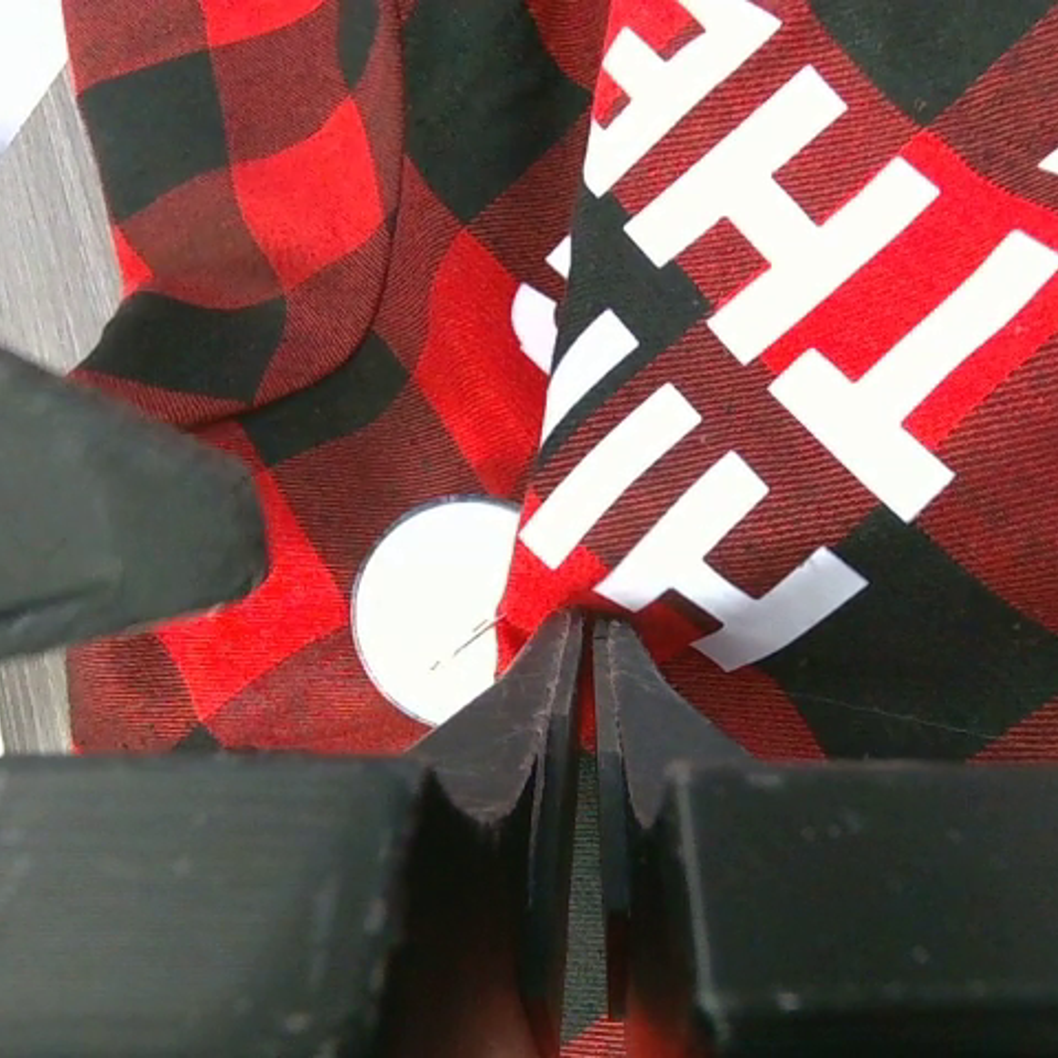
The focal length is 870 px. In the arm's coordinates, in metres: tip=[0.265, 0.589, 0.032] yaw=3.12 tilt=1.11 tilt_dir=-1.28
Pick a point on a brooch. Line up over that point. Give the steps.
Brooch: at (437, 607)
Where the gripper would land: (582, 631)
Error right in the picture ≈ -0.027 m
Error up in the picture ≈ 0.004 m
Picture right, in the arm's axes = (cos(yaw), sin(yaw)) = (cos(3.12), sin(3.12)) = (-1.000, 0.022)
Picture up, in the arm's axes = (-sin(yaw), cos(yaw)) = (-0.022, -1.000)
Move = error right · picture right + error up · picture up = -0.027 · (-1.000, 0.022) + 0.004 · (-0.022, -1.000) = (0.027, -0.005) m
New position = tip + move = (0.265, 0.589) + (0.027, -0.005) = (0.292, 0.584) m
Distance to move = √(0.027² + (-0.005)²) = 0.027 m
Already lined up (within 0.02 m)? 0.027 ≥ 0.02, so no
